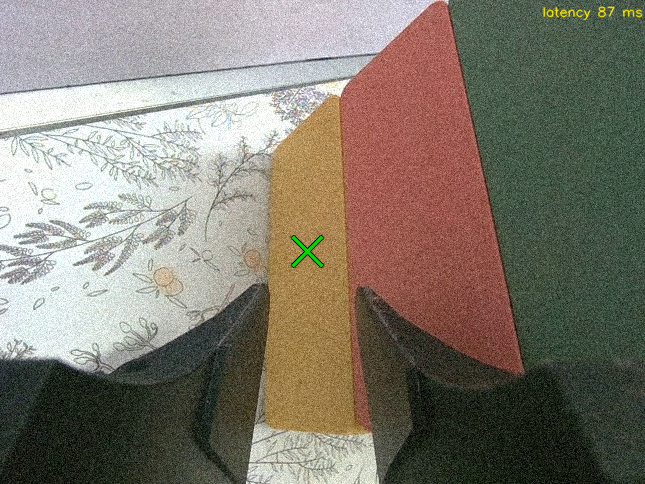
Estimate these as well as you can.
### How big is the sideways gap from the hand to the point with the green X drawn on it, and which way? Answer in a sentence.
Measured left/right from the fingertips, the point with the green X drawn on it sits 3 millimeters to the left.

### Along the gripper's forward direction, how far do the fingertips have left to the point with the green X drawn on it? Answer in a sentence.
Ignoring sideways offset, the point with the green X drawn on it is ahead of the fingertips along the tool axis by 56 millimeters.

